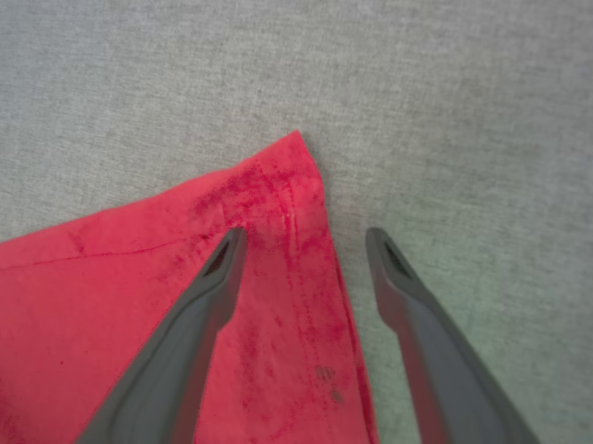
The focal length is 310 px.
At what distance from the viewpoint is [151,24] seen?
12.6 cm

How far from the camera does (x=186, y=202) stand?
122 millimetres

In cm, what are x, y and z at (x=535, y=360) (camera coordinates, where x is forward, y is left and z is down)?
(9.6, -7.9, 4.6)

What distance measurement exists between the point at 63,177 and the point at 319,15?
0.429ft

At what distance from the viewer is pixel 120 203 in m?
0.129

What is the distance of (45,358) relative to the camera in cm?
14.2

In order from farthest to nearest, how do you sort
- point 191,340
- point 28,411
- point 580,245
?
point 28,411, point 580,245, point 191,340

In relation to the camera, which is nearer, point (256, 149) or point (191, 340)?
point (191, 340)

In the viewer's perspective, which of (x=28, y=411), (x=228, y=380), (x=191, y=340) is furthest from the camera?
(x=28, y=411)

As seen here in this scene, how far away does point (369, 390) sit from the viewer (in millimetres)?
109

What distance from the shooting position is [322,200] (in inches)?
4.30

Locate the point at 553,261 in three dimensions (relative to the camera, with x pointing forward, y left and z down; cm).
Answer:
(9.4, -8.3, 1.3)

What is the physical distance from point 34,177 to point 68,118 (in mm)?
34

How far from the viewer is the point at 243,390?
118 millimetres

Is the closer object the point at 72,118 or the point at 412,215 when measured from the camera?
the point at 412,215

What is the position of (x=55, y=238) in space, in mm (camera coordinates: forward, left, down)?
(139, 112, 8)

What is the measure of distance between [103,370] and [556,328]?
17.9 cm

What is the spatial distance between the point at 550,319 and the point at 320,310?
7.6 cm

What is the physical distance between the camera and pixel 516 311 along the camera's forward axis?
0.097 m

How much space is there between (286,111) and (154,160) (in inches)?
2.30

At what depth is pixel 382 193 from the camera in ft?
0.343

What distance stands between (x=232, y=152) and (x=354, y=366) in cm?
9.2
